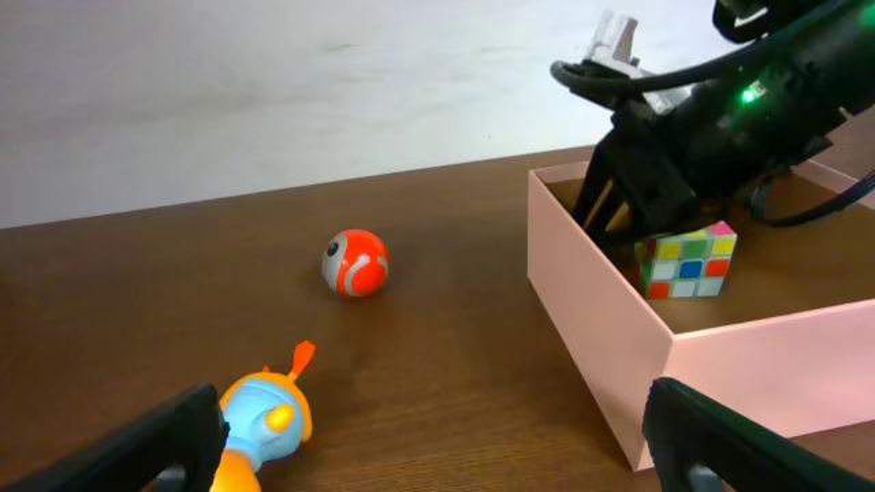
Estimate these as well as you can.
Which horizontal direction in the image must a gripper holding the red ball go to deliver it to the multicoloured puzzle cube at [681, 261], right or left?
Right.
If the multicoloured puzzle cube at [681, 261] were nudged slightly rightward in the image, would it get farther sideways from the orange-and-blue toy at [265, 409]?
Yes.
Cutting a taut straight cable from the camera to each object, which object, the orange-and-blue toy or the red ball, gets the longer cable?
The red ball.
Turn the image a quarter turn counterclockwise. Which of the red ball or the orange-and-blue toy would then be further right?
The orange-and-blue toy.
Suppose both were swapped for identical balls at the same spots. Which ball would appear tinier, the red ball or the orange-and-blue toy?
The red ball.
